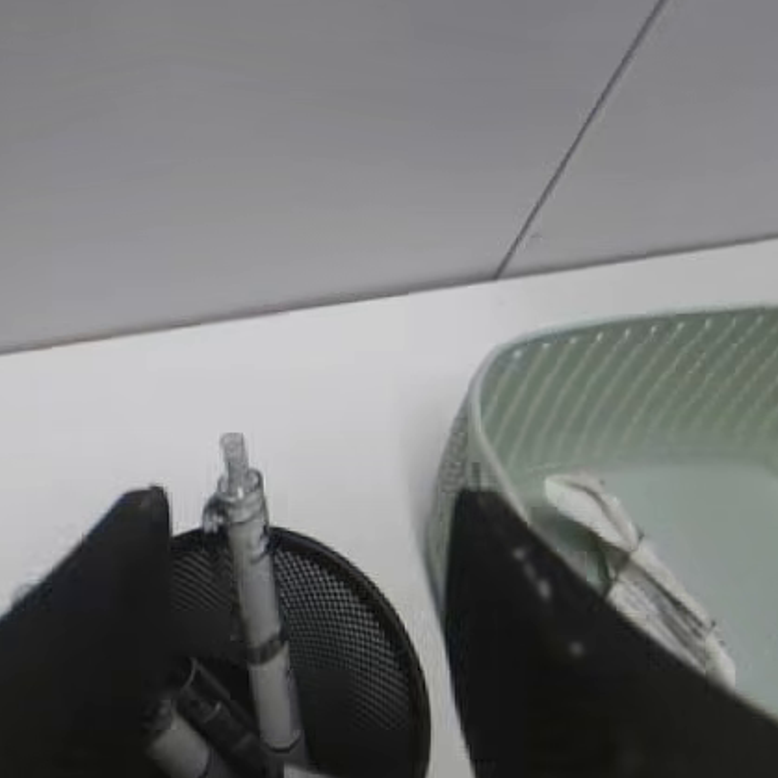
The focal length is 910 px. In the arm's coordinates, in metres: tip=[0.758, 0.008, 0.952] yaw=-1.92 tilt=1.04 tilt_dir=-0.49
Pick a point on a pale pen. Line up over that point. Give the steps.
Pale pen: pixel (257, 624)
Where the gripper would land: (186, 742)
Error right in the image ≈ 0.014 m
Error up in the image ≈ 0.025 m
Image right, in the arm's axes = (cos(yaw), sin(yaw)) = (cos(-1.92), sin(-1.92)) = (-0.342, -0.940)
Image up, in the arm's axes = (-sin(yaw), cos(yaw)) = (0.940, -0.342)
Move = error right * image right + error up * image up = 0.014 * (-0.342, -0.940) + 0.025 * (0.940, -0.342) = (0.019, -0.022) m
Target = tip + move = (0.758, 0.008) + (0.019, -0.022) = (0.777, -0.014) m
Distance to move = sqrt(0.019^2 + (-0.022)^2) = 0.029 m
Lined up before the move (within 0.02 m)? 0.029 >= 0.02, so no
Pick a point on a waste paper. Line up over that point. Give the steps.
Waste paper: pixel (634, 572)
Where the gripper would land: (186, 742)
Error right in the image ≈ 0.161 m
Error up in the image ≈ 0.077 m
Image right, in the arm's axes = (cos(yaw), sin(yaw)) = (cos(-1.92), sin(-1.92)) = (-0.342, -0.940)
Image up, in the arm's axes = (-sin(yaw), cos(yaw)) = (0.940, -0.342)
Move = error right * image right + error up * image up = 0.161 * (-0.342, -0.940) + 0.077 * (0.940, -0.342) = (0.017, -0.178) m
Target = tip + move = (0.758, 0.008) + (0.017, -0.178) = (0.775, -0.170) m
Distance to move = sqrt(0.017^2 + (-0.178)^2) = 0.179 m
Lined up before the move (within 0.02 m)? 0.179 >= 0.02, so no
